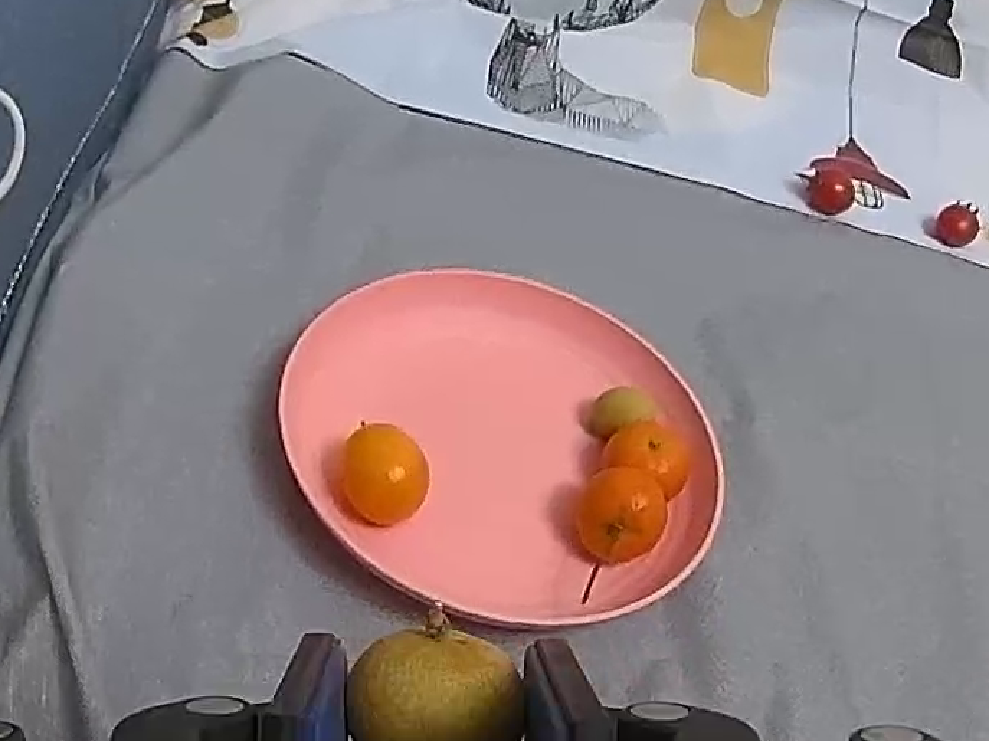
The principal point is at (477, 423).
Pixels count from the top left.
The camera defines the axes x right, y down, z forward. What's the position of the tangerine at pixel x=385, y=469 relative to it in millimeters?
[-23, 26, 426]
